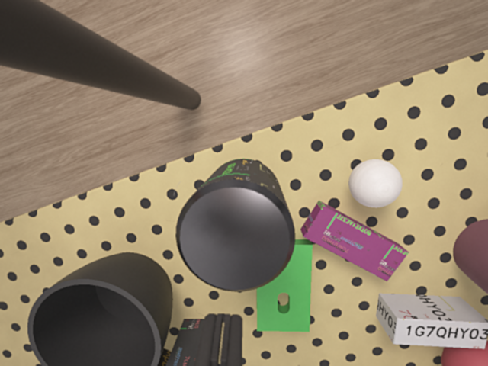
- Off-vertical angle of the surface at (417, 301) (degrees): 0
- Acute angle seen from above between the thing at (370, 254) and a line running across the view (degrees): 28
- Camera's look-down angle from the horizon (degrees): 77
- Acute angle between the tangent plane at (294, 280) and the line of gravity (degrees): 90
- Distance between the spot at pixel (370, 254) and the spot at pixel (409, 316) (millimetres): 67
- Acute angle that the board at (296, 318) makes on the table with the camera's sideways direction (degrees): 89
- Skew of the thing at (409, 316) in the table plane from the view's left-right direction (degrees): 1
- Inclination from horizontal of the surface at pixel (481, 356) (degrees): 74
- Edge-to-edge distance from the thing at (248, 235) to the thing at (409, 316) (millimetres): 142
